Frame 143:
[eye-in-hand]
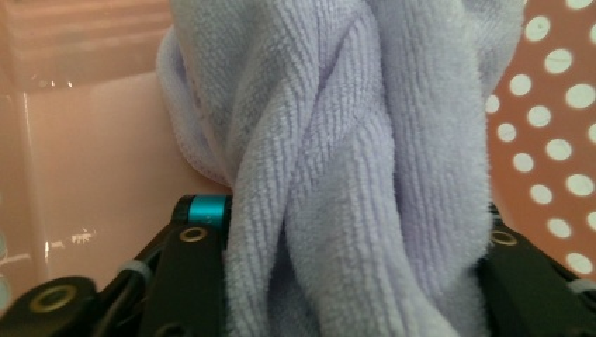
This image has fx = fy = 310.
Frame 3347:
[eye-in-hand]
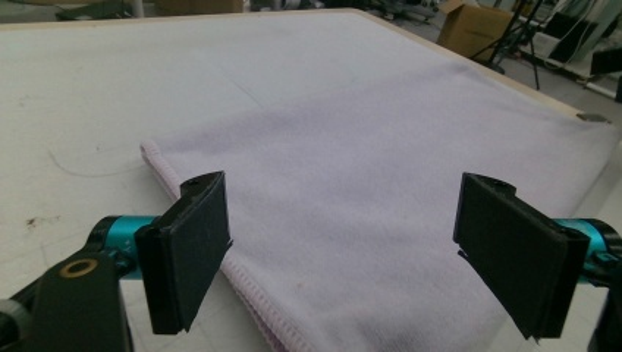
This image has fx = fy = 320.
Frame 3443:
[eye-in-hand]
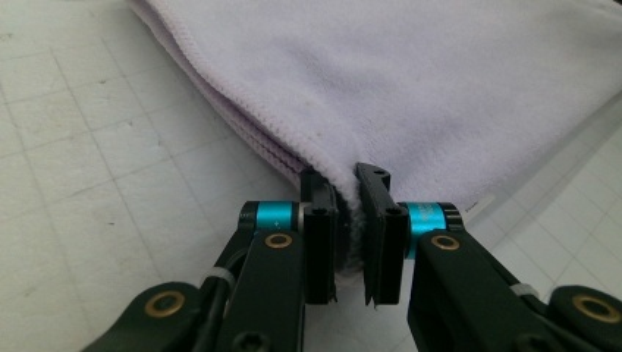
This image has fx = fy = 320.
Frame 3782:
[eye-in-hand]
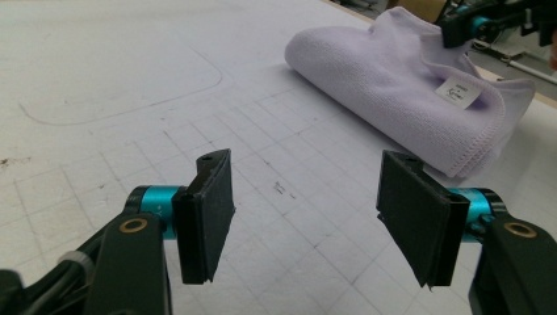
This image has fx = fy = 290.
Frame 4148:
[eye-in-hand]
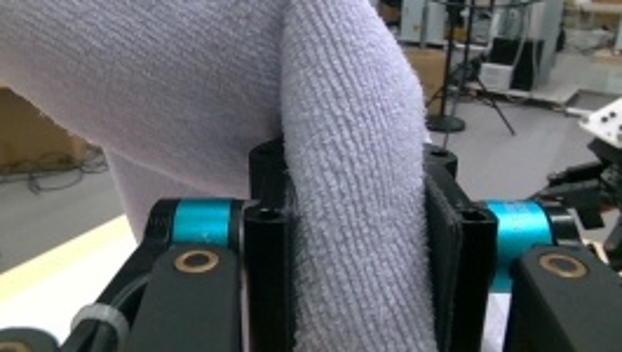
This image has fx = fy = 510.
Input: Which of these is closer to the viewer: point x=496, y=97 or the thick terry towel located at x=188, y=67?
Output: the thick terry towel located at x=188, y=67
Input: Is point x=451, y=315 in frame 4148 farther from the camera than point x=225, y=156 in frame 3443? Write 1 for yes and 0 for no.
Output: 0
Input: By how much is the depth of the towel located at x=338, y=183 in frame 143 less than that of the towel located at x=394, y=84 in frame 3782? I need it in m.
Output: 0.160m
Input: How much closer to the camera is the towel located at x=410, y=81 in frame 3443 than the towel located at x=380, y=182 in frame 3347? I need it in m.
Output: 0.049m
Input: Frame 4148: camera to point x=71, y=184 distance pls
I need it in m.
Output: 2.125m
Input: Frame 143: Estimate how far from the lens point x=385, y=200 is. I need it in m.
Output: 0.063m
